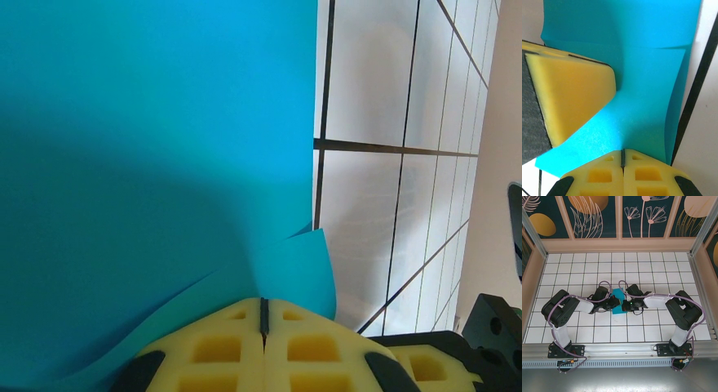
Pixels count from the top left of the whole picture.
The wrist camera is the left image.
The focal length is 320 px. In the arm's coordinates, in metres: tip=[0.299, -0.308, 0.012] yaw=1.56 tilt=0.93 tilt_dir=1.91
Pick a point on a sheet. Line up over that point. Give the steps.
Sheet: pixel (147, 163)
Going straight down, the gripper lands at: (249, 308)
Offset right in the picture ≈ -0.030 m
Offset up in the picture ≈ 0.045 m
Picture right, in the arm's axes = (cos(yaw), sin(yaw)) = (cos(1.56), sin(1.56)) = (0.011, 1.000)
Picture up, in the arm's axes = (-sin(yaw), cos(yaw)) = (-1.000, 0.011)
Move = offset right * picture right + offset up * picture up = -0.030 * (0.011, 1.000) + 0.045 * (-1.000, 0.011) = (-0.045, -0.030) m
Target = tip + move = (0.299, -0.308) + (-0.045, -0.030) = (0.254, -0.338) m
Distance to move = sqrt((-0.045)^2 + (-0.030)^2) = 0.054 m
Lined up already (within 0.02 m)? 0.054 >= 0.02, so no
